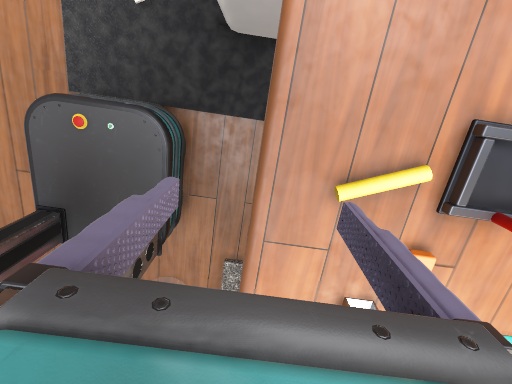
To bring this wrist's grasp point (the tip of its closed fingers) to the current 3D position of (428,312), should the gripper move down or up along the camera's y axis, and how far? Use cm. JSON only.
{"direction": "down", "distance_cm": 3.7}

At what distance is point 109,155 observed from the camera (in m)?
0.874

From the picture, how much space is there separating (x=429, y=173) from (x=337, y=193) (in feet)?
0.383

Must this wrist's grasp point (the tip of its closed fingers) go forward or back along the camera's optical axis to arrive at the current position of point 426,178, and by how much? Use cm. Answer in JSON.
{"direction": "forward", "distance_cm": 12.9}

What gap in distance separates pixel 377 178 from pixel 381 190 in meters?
0.017

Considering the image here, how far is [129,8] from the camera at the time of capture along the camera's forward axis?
0.958m

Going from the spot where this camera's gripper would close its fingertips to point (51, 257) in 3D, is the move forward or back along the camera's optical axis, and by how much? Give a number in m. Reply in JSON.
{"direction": "back", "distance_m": 0.114}

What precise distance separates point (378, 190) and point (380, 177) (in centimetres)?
1.7

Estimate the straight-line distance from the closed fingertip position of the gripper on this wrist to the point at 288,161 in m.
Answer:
0.160

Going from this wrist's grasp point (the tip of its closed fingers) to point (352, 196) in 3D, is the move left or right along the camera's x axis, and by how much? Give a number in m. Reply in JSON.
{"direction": "right", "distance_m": 0.125}

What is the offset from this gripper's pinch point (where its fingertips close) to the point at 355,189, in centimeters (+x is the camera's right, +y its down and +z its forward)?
(12.8, -1.3, 13.6)

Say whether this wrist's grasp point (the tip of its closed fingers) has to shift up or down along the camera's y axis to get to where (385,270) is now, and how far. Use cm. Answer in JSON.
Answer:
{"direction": "down", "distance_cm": 3.0}

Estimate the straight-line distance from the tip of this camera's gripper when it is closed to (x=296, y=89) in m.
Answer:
0.186

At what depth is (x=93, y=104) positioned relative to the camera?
82.3 centimetres

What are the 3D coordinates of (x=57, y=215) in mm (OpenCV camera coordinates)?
(-699, 83, 920)

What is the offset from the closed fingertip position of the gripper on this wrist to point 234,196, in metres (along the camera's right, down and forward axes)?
(-0.102, 0.011, 0.995)

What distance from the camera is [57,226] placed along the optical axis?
0.927 metres

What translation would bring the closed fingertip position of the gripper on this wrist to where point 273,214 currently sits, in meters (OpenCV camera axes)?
(0.022, 0.023, 0.172)

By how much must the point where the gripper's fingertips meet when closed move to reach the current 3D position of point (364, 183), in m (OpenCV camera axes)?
(0.140, -0.021, 0.136)

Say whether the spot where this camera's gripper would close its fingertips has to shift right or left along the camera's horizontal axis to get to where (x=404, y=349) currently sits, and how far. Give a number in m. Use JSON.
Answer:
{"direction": "right", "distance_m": 0.034}
